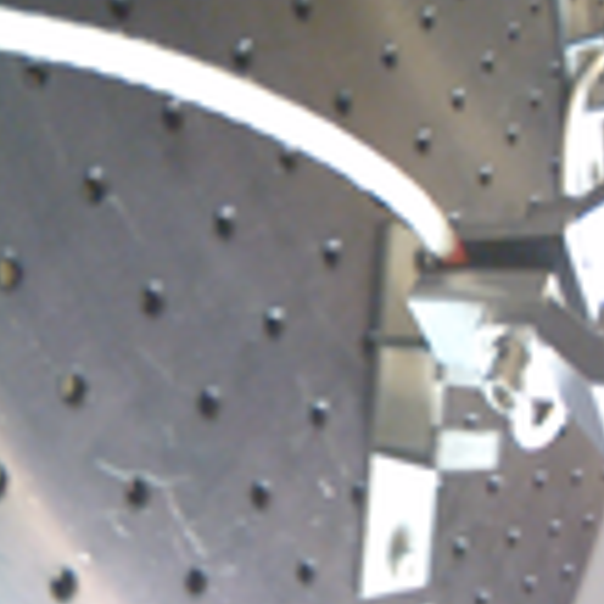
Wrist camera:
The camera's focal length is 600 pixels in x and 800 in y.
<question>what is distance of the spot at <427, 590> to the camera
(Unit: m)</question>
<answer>0.194m.</answer>
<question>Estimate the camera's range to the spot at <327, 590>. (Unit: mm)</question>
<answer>169mm.</answer>
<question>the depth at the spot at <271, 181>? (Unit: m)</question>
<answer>0.161m.</answer>
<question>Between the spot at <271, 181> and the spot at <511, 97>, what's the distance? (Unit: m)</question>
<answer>0.123m.</answer>
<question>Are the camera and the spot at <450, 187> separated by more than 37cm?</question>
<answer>Nope.</answer>
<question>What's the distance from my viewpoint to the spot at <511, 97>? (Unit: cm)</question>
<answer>22.9cm.</answer>
